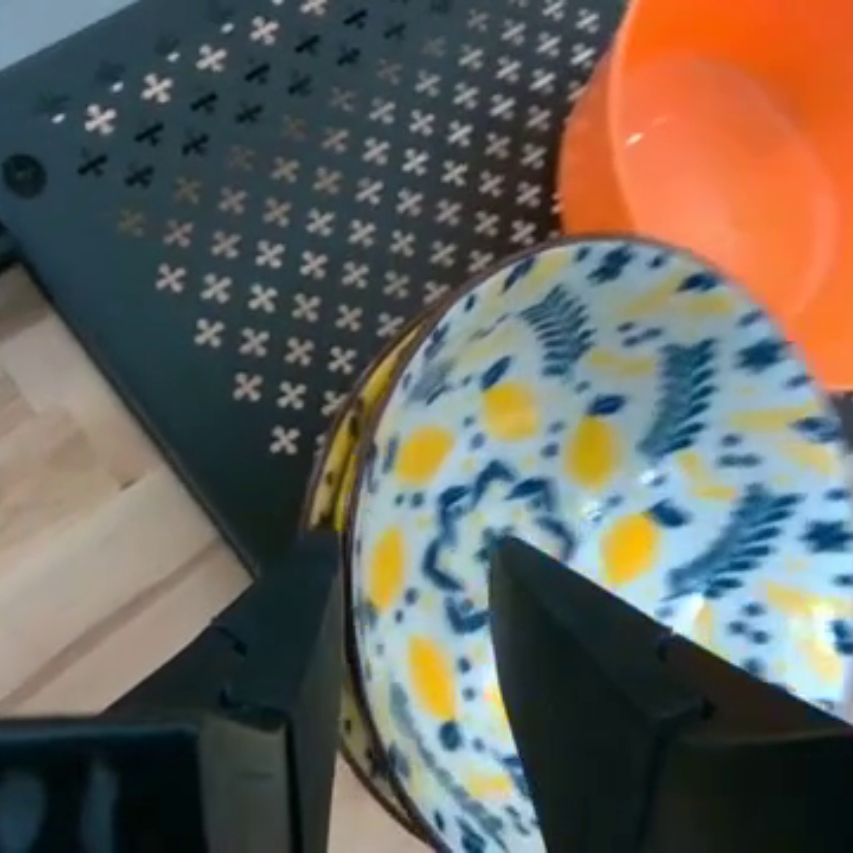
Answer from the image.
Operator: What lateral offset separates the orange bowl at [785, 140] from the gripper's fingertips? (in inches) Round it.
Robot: right: 5 in
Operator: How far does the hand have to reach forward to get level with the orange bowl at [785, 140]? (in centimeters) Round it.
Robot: 15 cm
